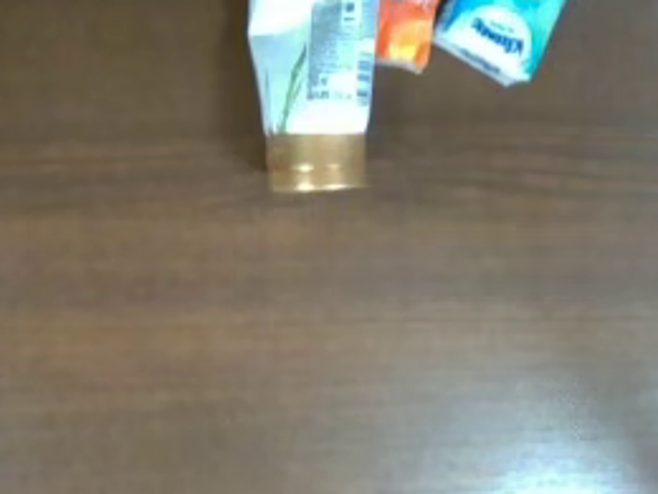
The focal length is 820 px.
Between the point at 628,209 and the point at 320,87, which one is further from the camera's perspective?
the point at 628,209

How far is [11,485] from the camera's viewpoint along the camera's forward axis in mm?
409

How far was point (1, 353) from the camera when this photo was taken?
15.80 inches

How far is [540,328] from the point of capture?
46.5 cm

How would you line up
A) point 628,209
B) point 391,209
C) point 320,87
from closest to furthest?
point 320,87, point 391,209, point 628,209

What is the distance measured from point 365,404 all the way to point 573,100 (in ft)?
0.658

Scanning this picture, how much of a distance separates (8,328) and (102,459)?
0.082 metres

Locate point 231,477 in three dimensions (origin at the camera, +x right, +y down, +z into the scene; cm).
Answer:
(-5.1, 11.9, 43.4)

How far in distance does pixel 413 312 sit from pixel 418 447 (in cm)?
7.3

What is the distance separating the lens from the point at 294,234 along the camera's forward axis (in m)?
0.429

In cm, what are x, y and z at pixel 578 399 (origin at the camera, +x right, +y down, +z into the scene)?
(13.8, 8.4, 47.4)

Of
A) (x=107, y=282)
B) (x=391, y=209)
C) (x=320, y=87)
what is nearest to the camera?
(x=320, y=87)

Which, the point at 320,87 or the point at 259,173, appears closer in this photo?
the point at 320,87

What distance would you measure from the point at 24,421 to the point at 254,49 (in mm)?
217

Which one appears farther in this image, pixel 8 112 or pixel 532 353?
pixel 532 353

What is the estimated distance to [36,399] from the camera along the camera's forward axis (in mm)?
407

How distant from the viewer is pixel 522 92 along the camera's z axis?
0.449m

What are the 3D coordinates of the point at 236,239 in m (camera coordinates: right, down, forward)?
(-0.048, -0.004, 0.422)

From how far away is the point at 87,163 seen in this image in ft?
1.315

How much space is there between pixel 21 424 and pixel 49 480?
1.26 inches

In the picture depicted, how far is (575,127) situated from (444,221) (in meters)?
0.091

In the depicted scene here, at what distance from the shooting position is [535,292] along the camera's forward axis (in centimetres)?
46.2

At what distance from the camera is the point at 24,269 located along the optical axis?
399 mm
